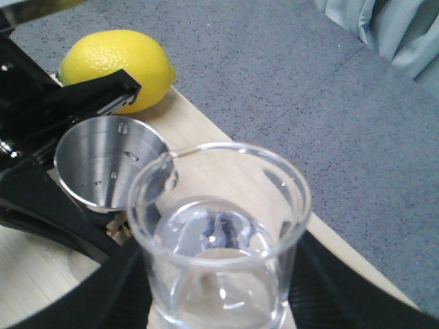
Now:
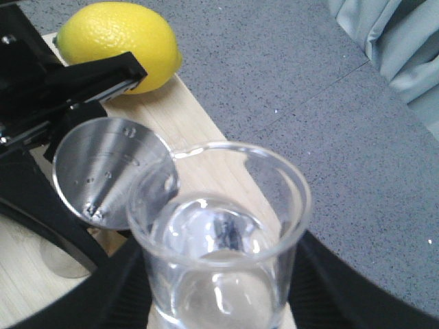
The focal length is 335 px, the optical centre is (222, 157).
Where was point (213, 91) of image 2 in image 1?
[213, 99]
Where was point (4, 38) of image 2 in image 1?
[3, 67]
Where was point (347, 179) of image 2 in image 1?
[363, 161]
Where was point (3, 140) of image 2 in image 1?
[14, 154]
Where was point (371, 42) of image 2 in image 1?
[363, 27]
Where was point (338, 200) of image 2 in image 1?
[357, 182]
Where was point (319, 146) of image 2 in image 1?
[328, 133]
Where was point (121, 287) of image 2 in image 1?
on the gripper
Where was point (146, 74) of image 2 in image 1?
[140, 86]
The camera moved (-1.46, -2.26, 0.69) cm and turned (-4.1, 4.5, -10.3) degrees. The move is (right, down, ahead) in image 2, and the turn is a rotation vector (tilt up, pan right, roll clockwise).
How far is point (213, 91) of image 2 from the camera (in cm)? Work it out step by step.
In image 1: (213, 99)
Lens distortion: small
With the camera's turn undone = (213, 99) rotated by (4.1, -4.5, 10.3) degrees = (199, 71)
Parallax in y = 71 - 91 = -20 px
Pixels from centre = 71 - 157 = -86 px
Depth = (focal length · move down - pixels from centre · move ahead) / parallax = (335 · (-2.26) - (-86) · 0.69) / (-20) = (-757.1 - (-59.34)) / (-20) = -697.76 / (-20) = 34.9 cm
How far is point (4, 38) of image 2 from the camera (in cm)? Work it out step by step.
In image 1: (3, 67)
Lens distortion: small
With the camera's turn undone = (3, 67) rotated by (4.1, -4.5, 10.3) degrees = (-19, -9)
Parallax in y = -9 - 38 = -47 px
Pixels from centre = -9 - 157 = -166 px
Depth = (focal length · move down - pixels from centre · move ahead) / parallax = (335 · (-2.26) - (-166) · 0.69) / (-47) = (-757.1 - (-114.54)) / (-47) = -642.56 / (-47) = 13.7 cm
